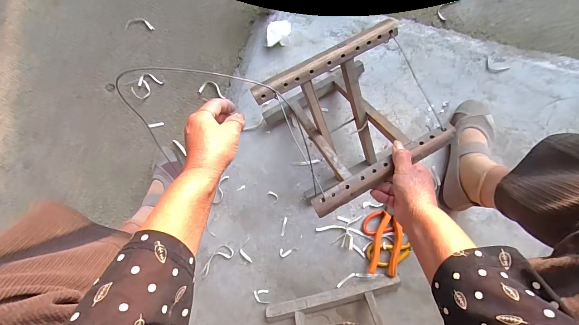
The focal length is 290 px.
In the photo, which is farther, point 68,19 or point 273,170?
point 68,19

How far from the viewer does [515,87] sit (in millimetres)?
633

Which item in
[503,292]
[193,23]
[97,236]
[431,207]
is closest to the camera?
[503,292]

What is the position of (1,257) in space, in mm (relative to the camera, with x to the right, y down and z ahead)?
(-345, 114, 351)

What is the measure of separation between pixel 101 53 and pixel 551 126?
3.471 ft

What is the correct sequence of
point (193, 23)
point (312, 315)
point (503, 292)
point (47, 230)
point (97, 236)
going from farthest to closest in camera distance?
point (193, 23) > point (312, 315) > point (97, 236) > point (47, 230) > point (503, 292)

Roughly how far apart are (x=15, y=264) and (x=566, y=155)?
69.4 centimetres

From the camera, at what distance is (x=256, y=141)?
0.666 metres

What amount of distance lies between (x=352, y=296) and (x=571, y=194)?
436 mm

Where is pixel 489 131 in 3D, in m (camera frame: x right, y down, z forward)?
(0.415, -0.063, 0.606)

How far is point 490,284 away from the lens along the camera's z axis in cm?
27.2

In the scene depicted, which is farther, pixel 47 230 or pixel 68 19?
pixel 68 19

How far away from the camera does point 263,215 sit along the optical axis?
0.660 metres

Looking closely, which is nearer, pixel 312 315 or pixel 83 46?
pixel 312 315

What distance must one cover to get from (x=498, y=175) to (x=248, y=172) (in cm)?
47.9

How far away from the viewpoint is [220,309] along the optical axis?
650mm

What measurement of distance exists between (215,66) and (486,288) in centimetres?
67.4

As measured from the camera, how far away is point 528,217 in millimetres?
385

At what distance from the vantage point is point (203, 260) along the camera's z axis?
65.2 centimetres

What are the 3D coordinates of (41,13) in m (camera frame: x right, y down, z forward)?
(-0.640, -0.386, 0.755)

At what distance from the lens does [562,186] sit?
354 mm

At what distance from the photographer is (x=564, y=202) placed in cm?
33.6

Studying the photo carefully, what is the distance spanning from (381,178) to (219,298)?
45.3 centimetres
